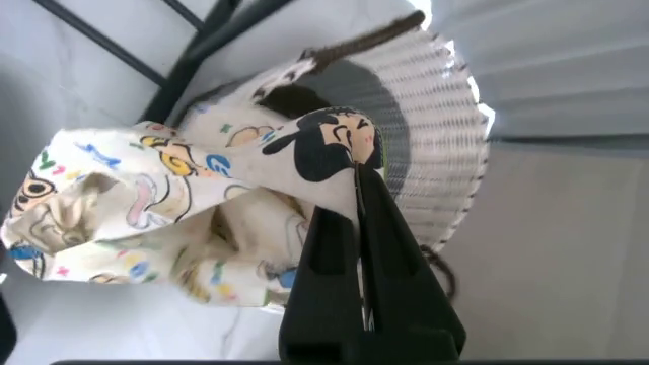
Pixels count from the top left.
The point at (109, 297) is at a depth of 62.5cm.
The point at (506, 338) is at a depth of 94.7cm.
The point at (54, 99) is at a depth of 55.0cm.
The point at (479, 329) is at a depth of 100.1cm.
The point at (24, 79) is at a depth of 52.5cm.
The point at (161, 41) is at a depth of 63.9cm.
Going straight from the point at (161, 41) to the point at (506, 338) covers 117.4cm.
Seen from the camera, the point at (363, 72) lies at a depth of 57.5cm.
